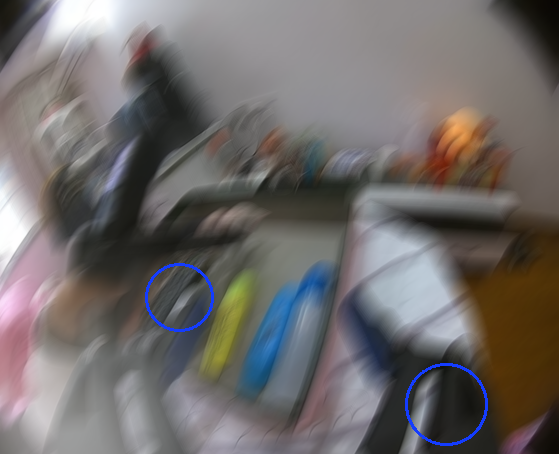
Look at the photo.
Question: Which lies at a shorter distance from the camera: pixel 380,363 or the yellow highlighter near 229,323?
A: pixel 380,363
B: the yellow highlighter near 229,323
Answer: A: pixel 380,363

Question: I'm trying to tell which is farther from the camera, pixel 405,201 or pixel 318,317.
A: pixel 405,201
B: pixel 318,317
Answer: A: pixel 405,201

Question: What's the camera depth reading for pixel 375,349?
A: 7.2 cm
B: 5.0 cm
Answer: A: 7.2 cm

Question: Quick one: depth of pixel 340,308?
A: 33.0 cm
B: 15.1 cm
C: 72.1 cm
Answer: B: 15.1 cm

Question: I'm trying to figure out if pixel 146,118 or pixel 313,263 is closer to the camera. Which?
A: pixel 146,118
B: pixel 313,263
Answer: B: pixel 313,263

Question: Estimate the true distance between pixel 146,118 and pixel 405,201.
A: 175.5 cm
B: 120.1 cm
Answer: B: 120.1 cm

